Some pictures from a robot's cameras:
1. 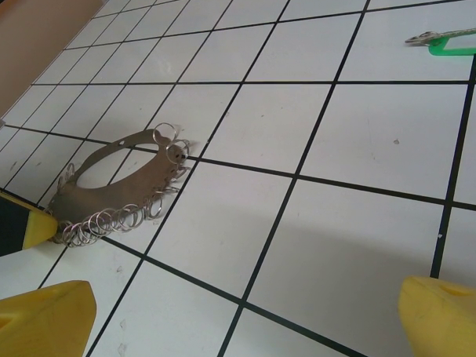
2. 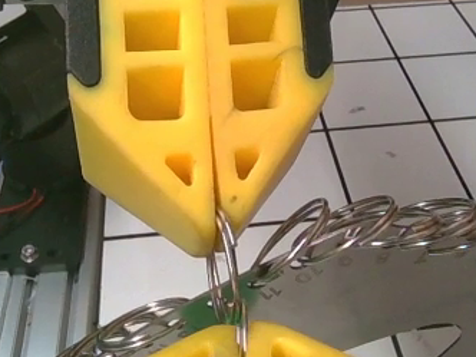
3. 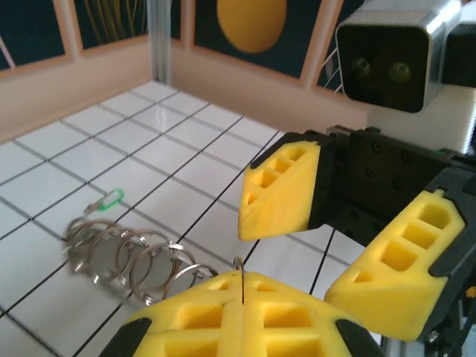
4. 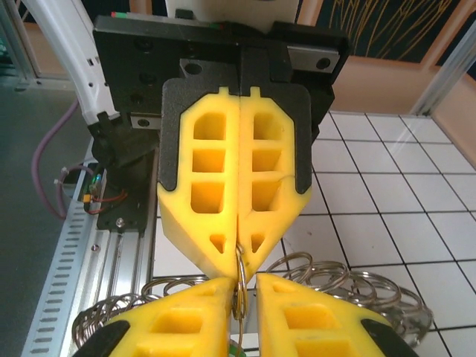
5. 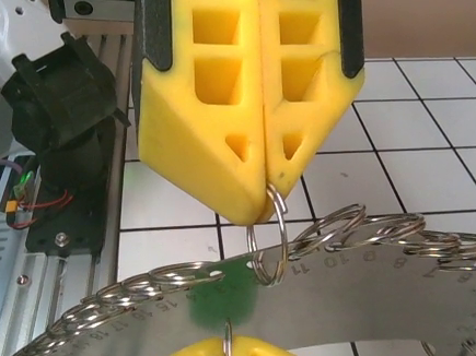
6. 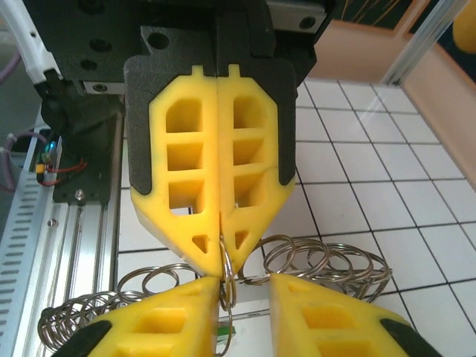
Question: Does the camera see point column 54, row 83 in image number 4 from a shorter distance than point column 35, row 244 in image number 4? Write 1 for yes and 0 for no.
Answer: 0

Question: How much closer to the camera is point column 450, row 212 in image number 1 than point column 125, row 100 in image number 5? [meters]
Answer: 0.384m.

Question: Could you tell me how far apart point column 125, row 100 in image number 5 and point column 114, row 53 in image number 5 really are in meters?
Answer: 0.124m.

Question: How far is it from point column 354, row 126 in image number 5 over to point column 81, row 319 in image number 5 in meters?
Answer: 0.503m.

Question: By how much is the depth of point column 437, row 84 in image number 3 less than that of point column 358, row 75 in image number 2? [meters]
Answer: 0.453m.

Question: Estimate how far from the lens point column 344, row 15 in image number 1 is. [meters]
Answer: 0.321m.

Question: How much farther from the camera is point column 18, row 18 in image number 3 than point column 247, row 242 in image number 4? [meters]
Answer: 0.425m.

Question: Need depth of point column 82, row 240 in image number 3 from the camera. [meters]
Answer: 0.413m.

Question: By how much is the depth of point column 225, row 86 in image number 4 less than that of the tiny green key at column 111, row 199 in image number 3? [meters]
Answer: 0.377m.

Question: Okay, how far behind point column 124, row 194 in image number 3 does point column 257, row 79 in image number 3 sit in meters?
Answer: 0.258m.

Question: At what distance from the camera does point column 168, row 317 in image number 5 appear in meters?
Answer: 0.111m.

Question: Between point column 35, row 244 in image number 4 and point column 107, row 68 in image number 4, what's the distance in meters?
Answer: 0.403m.

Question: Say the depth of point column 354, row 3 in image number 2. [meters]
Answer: 0.717m.

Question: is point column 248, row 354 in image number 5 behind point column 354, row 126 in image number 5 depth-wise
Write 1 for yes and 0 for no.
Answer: 0

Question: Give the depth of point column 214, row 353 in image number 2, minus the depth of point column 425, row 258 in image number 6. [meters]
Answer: -0.405m.

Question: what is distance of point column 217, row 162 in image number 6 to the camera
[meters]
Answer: 0.088m.

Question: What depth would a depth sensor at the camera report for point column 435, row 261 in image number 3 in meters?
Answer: 0.100m.

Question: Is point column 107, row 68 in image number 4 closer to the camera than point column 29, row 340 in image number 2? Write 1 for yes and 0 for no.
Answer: 1

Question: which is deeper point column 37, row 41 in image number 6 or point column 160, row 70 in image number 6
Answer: Point column 37, row 41 in image number 6.

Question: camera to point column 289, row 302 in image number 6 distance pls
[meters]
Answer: 0.071m.

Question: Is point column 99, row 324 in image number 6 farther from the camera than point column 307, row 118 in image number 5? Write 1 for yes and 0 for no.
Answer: 0

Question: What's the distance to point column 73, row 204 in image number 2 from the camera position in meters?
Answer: 0.449m.

